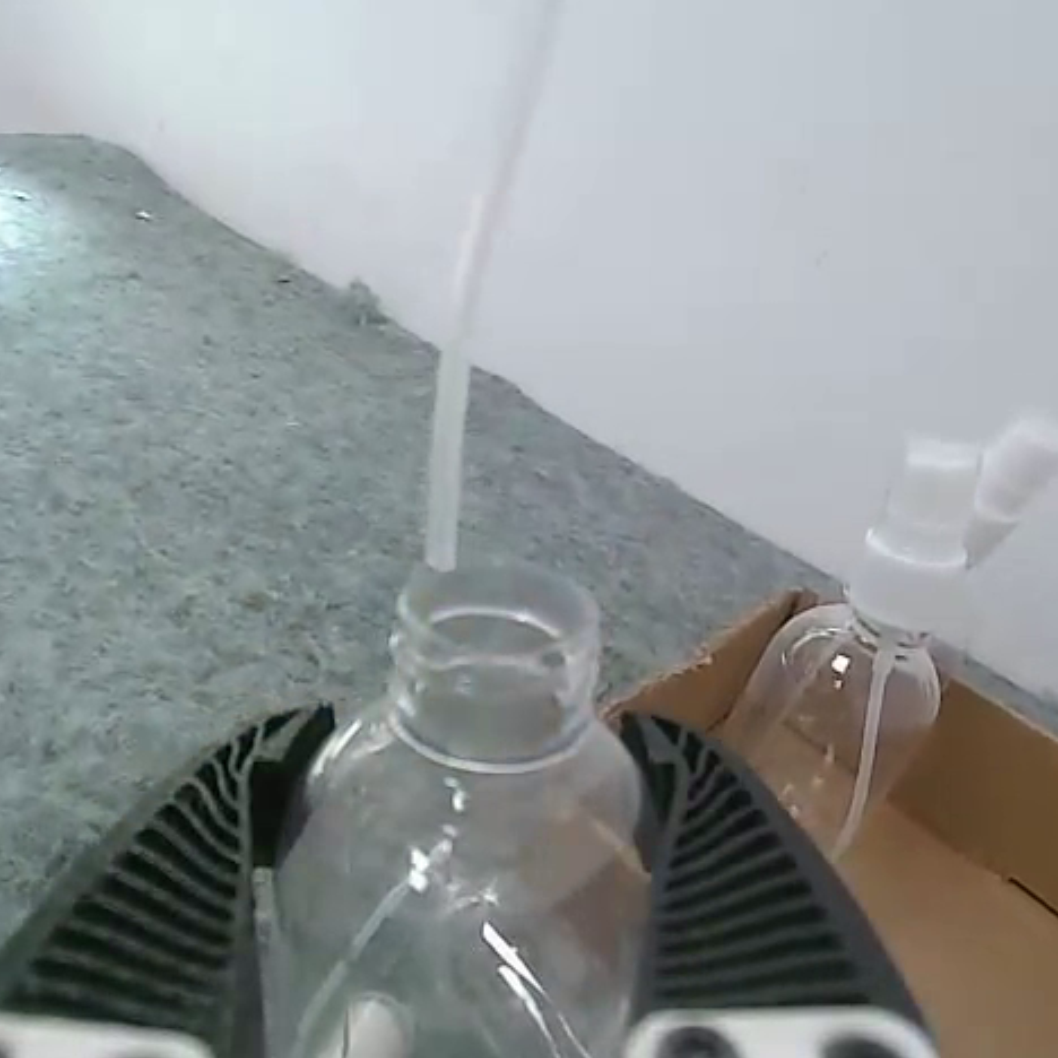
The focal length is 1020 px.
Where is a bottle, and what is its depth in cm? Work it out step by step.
Position in the image: (462, 876)
Edge pixels: (306, 813), (640, 813)
Span in the image = 640 - 306 = 334 px
Real span ≈ 3.7 cm
Depth = focal length × real span / span in the image = 1020 × 3.7 / 334 = 11.3 cm
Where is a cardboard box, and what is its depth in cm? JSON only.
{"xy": [1025, 882], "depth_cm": 33.7}
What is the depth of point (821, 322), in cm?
46.9
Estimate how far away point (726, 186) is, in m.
0.47
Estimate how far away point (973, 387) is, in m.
0.44
